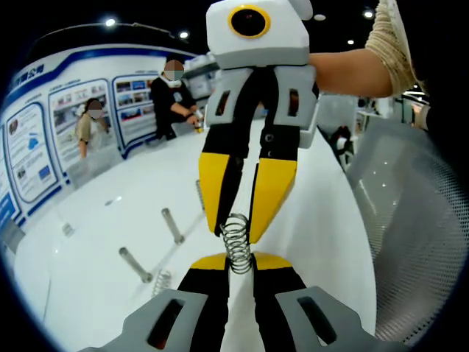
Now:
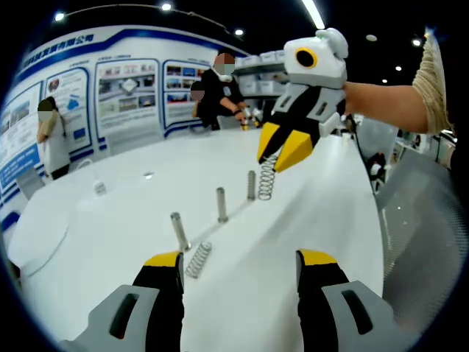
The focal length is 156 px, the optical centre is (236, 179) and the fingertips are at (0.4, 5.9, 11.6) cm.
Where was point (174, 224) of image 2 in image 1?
[126, 259]
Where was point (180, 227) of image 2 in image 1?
[132, 261]
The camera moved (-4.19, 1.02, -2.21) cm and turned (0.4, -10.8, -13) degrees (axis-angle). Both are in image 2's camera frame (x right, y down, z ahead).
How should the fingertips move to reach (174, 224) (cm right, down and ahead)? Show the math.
In image 1: (126, 259)
Lens distortion: too large to triangulate
Depth ≈ 16.8 cm
Right of the camera ≈ -7.3 cm
Down from the camera ≈ 5.3 cm
Offset = (right, down, depth) - fingertips = (-7.3, 5.3, 16.8) - (0.4, 5.9, 11.6) = (-7.7, -0.6, 5.2) cm
If I closed now, would that point be between the fingertips? no
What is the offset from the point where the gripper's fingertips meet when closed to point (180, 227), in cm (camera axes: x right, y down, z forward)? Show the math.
In image 1: (132, 261)
Lens distortion: too large to triangulate
Depth ≈ 17.2 cm
Right of the camera ≈ -6.8 cm
Down from the camera ≈ 5.7 cm
Offset = (right, down, depth) - fingertips = (-6.8, 5.7, 17.2) - (0.4, 5.9, 11.6) = (-7.2, -0.2, 5.6) cm
If I closed now, would that point be between the fingertips? no
